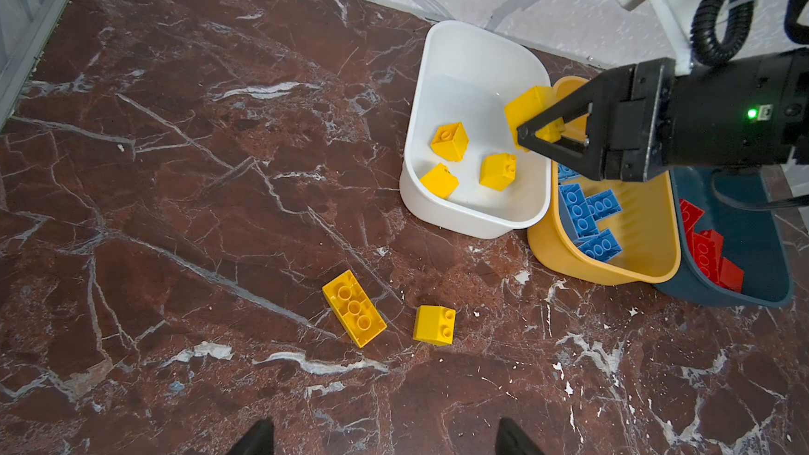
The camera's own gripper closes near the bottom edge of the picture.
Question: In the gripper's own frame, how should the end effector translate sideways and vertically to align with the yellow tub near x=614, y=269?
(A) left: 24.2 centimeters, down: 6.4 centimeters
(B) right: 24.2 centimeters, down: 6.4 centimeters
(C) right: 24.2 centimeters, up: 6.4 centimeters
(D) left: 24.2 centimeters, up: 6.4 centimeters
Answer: B

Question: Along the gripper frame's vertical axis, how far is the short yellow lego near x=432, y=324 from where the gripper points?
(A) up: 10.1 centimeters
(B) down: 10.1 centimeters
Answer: B

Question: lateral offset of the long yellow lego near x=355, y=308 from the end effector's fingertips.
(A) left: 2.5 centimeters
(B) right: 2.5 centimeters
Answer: A

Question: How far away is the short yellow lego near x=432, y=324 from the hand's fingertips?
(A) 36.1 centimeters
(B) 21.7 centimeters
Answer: B

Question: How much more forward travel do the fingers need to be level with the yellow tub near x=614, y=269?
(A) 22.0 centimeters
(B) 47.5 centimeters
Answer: A

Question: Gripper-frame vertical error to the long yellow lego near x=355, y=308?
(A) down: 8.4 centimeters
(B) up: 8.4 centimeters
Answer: A

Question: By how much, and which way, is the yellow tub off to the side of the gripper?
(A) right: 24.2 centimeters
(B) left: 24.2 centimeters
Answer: A

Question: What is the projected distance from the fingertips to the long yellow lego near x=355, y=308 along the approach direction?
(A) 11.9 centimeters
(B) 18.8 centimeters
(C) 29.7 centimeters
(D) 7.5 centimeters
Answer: B

